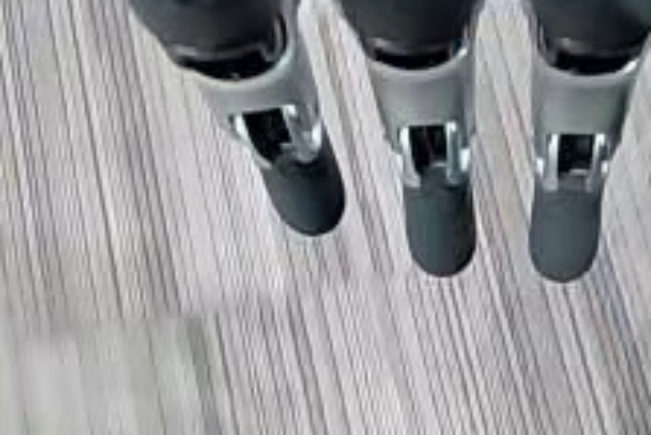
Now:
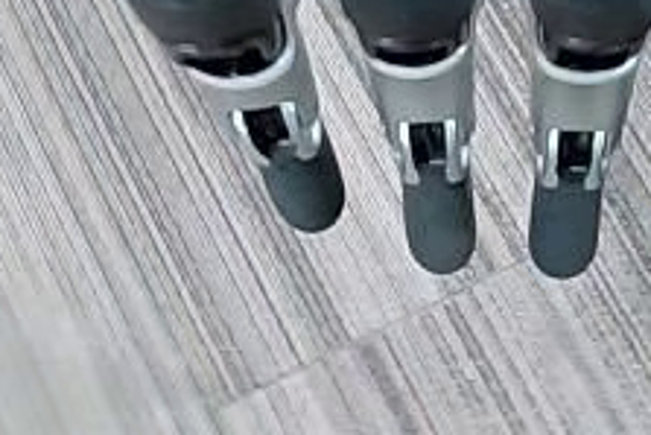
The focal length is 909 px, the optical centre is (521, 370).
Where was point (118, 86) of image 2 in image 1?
[30, 3]
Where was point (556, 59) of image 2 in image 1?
on the gripper
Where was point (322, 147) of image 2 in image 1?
on the gripper
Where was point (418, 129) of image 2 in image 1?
on the gripper
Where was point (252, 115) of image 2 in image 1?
on the gripper
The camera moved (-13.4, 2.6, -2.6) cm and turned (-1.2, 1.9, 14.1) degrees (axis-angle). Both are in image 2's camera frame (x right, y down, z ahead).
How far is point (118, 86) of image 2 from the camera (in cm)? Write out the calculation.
In image 1: (30, 3)
Lens distortion: small
With the camera's turn undone = (30, 3) rotated by (1.2, -1.9, -14.1) degrees = (-93, 112)
Shift in x = -93 - 118 = -211 px
Pixels from centre = -93 - 521 = -614 px
Depth = (focal length * move right - pixels from centre * move ahead) / shift = (909 * (-13.4) - (-614) * (-2.6)) / (-211) = (-12180.6 - 1596.4) / (-211) = -13777 / (-211) = 65.3 cm
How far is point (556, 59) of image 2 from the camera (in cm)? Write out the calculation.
In image 1: it moves with the camera, so can't triangulate
Depth ≈ 12.3 cm
